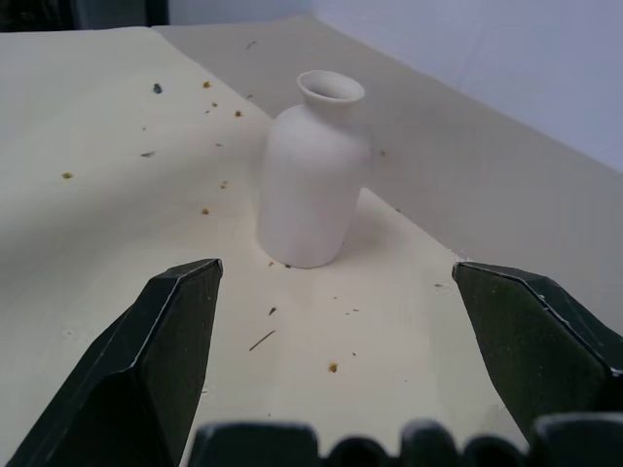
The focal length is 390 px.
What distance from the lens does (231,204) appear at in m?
0.357

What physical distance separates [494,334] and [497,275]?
1.3 cm

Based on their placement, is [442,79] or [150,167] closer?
[150,167]

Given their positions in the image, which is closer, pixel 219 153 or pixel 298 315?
pixel 298 315

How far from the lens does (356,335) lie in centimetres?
28.1

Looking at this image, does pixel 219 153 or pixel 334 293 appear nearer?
pixel 334 293

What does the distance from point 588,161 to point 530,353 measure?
2.282 ft

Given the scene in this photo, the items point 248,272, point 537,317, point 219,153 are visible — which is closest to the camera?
point 537,317

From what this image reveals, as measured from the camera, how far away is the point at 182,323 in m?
0.074

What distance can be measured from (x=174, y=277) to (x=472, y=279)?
0.227ft

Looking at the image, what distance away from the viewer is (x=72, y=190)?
0.328m

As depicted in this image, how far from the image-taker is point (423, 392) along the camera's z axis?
0.257 meters

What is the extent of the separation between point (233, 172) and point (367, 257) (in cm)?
16.1

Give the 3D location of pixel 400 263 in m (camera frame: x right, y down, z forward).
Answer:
(0.084, 0.028, 0.347)

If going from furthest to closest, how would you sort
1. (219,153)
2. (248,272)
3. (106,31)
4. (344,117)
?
1. (106,31)
2. (219,153)
3. (248,272)
4. (344,117)

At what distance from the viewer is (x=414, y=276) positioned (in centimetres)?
33.8

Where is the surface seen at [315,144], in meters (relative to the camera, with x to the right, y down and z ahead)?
(0.006, -0.056, 0.247)

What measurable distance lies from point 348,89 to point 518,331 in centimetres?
21.2

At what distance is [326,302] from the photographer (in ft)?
0.979

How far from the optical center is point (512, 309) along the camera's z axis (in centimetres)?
7.8

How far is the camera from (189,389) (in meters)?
0.076

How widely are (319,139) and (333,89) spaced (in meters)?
0.038

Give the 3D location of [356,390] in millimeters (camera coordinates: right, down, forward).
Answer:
(32, 103, 249)
